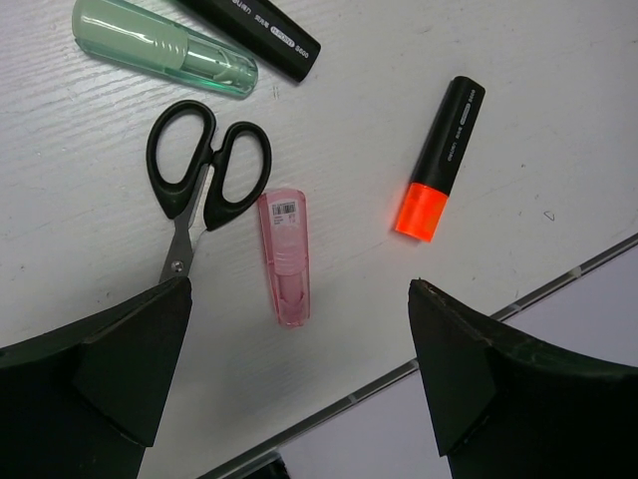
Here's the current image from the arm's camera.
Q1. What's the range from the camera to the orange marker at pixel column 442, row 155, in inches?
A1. Estimated at 9.6 in.

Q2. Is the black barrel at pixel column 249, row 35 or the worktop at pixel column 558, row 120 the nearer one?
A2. The closer one is the black barrel.

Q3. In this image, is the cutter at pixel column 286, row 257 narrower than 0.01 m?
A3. No.

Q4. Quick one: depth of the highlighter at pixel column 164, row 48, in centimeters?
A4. About 18.5 cm.

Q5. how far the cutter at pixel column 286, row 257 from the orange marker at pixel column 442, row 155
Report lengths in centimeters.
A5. About 11.6 cm apart.

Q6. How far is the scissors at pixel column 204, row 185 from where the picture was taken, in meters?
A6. 0.210 m or so.

